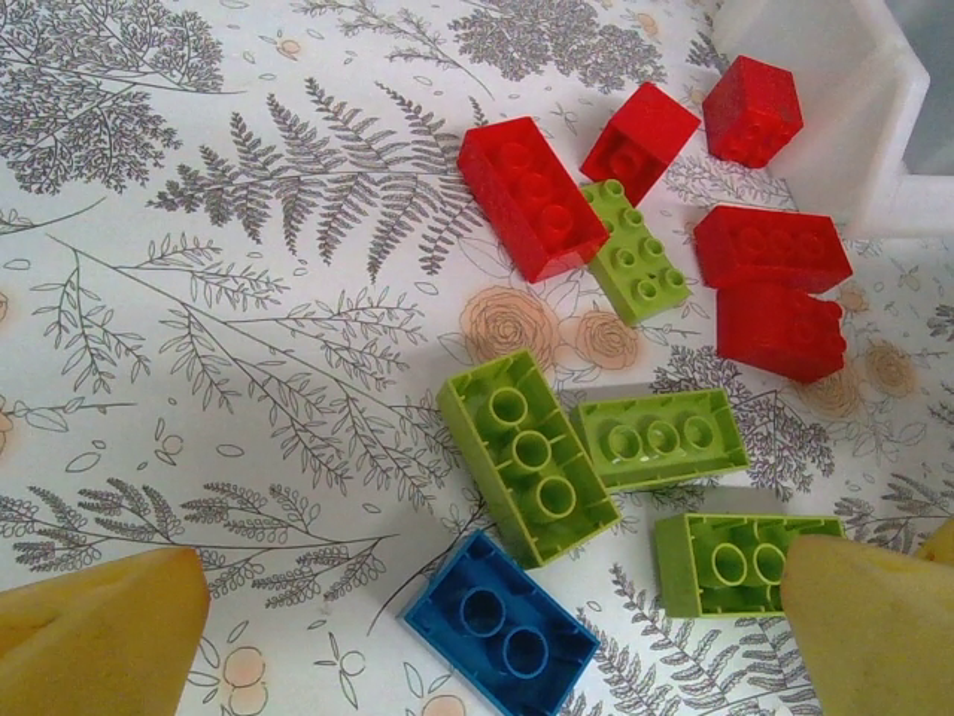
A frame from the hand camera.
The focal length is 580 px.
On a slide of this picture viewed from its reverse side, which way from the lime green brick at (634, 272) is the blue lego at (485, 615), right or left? right
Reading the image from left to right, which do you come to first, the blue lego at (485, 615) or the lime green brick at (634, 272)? the blue lego
